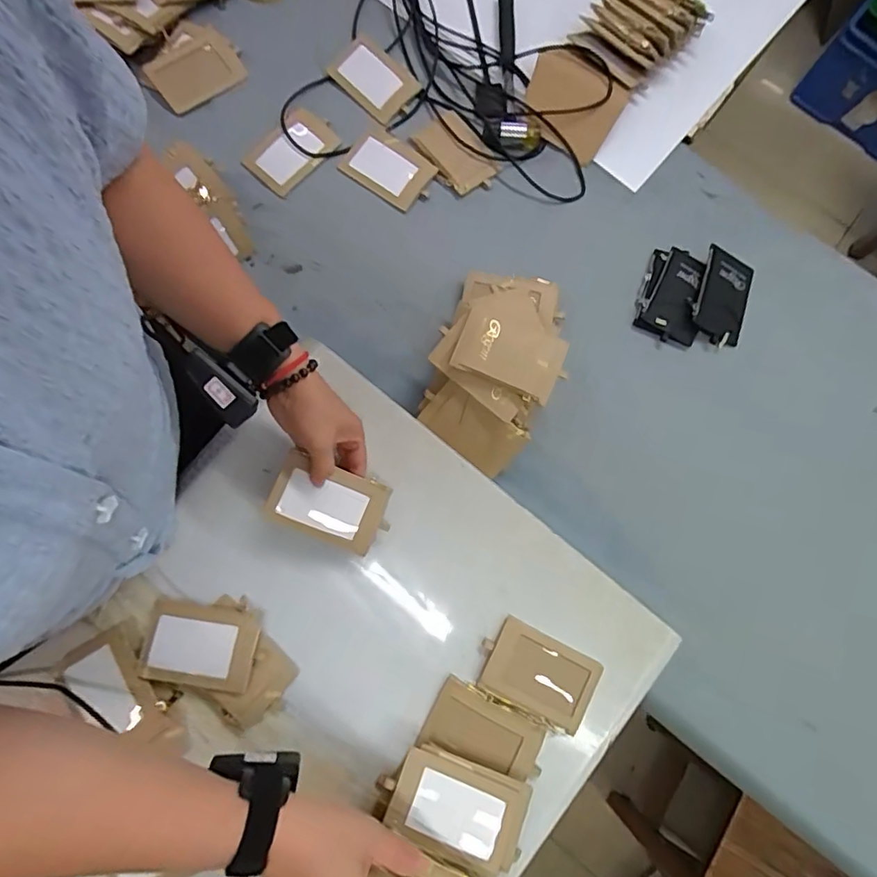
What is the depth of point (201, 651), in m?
0.527
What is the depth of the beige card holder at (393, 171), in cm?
69.5
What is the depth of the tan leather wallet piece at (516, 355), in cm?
56.6
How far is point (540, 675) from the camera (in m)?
0.544
